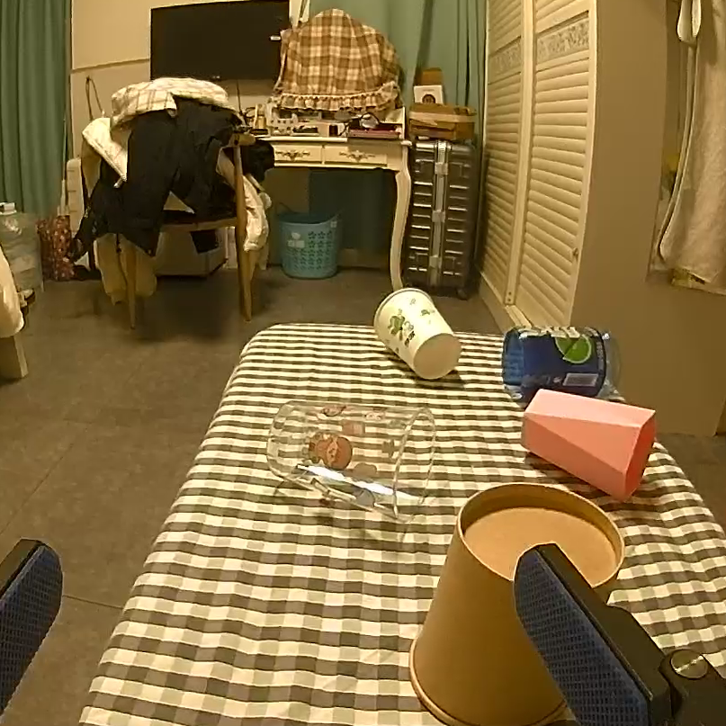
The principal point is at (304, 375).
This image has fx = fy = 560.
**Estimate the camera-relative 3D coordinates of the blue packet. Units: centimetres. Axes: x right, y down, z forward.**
(25.0, -2.8, 46.7)

